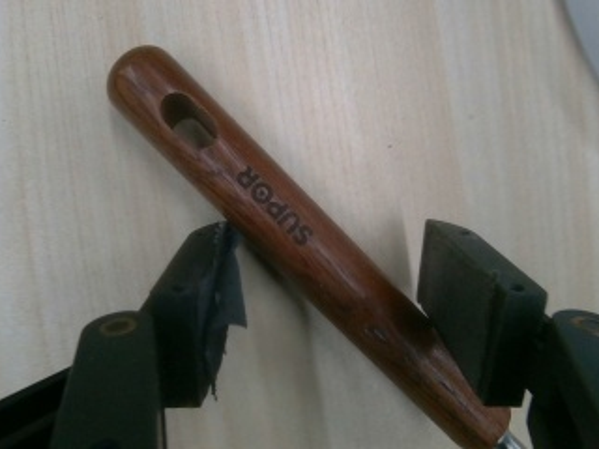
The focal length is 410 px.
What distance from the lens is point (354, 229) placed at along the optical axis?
4.72 inches

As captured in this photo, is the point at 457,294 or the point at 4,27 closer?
the point at 457,294

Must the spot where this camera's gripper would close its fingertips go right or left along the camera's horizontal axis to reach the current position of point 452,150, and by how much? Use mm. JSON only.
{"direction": "right", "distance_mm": 40}

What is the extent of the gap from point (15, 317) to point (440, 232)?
0.11 m

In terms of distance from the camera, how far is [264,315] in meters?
0.12

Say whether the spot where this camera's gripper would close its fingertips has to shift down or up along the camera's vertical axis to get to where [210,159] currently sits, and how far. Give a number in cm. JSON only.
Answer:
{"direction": "up", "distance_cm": 2.2}

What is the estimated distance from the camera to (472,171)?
4.92 inches

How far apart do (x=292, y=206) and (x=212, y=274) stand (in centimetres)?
3.4

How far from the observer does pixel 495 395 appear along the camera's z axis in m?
0.07

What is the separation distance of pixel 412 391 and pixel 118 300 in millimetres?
79

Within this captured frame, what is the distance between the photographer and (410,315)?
0.09 m

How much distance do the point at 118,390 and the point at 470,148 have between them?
0.374 ft

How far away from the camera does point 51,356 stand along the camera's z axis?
0.11m

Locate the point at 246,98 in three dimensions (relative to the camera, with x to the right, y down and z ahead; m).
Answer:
(-0.015, -0.035, 0.113)

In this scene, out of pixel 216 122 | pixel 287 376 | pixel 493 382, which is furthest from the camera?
pixel 287 376

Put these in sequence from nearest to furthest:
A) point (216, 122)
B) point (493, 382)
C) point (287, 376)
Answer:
1. point (493, 382)
2. point (216, 122)
3. point (287, 376)

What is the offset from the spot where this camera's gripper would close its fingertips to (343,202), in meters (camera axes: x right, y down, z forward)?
(0.007, -0.013, 0.006)

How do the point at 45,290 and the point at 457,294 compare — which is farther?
the point at 45,290

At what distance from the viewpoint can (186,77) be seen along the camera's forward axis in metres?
0.10

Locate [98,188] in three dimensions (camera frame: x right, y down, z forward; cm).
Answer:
(-5.4, -1.0, 10.8)

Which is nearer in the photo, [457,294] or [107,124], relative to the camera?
[457,294]

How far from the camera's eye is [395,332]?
89mm

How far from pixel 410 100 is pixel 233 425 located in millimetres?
108

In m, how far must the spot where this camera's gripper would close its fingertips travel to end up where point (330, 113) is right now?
0.04

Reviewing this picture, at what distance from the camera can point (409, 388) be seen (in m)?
0.09

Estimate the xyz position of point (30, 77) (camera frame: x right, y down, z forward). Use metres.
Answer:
(-0.071, -0.039, 0.104)
